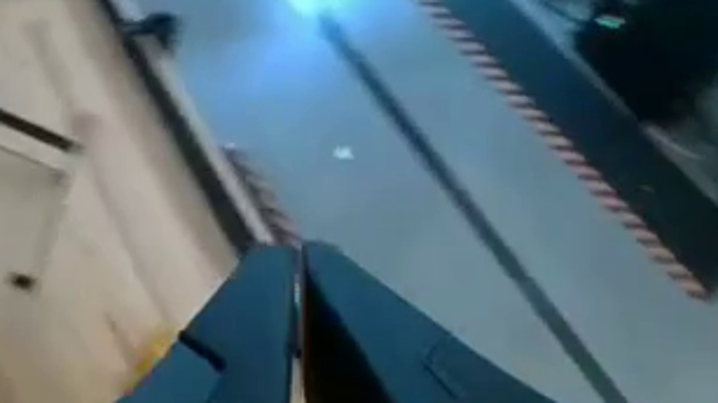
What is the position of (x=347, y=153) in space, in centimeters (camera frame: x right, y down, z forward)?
(-3.9, -13.6, 216.2)

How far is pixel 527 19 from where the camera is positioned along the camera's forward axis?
10.106 feet

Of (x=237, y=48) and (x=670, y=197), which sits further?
(x=670, y=197)

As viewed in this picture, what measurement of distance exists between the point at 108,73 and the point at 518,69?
7.394 ft

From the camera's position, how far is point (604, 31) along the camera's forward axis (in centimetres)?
304.3

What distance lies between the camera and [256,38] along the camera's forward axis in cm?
229.5

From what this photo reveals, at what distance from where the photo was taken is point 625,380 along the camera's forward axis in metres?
2.118

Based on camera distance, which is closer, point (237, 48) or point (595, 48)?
point (237, 48)

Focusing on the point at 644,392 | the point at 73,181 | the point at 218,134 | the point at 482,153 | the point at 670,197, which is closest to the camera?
the point at 73,181

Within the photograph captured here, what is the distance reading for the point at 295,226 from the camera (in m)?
1.914

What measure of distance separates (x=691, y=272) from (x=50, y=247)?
90.25 inches

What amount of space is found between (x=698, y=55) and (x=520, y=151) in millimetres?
773

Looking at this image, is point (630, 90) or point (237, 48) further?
point (630, 90)

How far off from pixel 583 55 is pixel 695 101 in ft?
1.474

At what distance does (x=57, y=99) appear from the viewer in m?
0.710

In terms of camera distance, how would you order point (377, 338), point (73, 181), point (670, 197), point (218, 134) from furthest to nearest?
point (670, 197)
point (218, 134)
point (73, 181)
point (377, 338)

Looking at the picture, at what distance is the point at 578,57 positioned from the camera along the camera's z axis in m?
3.072

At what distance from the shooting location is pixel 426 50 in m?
2.656

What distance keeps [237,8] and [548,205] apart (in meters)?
1.125

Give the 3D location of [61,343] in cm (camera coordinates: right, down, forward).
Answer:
(-23.1, 11.2, 57.1)

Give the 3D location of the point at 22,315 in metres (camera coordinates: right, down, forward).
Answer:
(-0.264, 0.091, 0.569)

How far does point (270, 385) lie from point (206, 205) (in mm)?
669

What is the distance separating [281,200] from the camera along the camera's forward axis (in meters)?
1.942
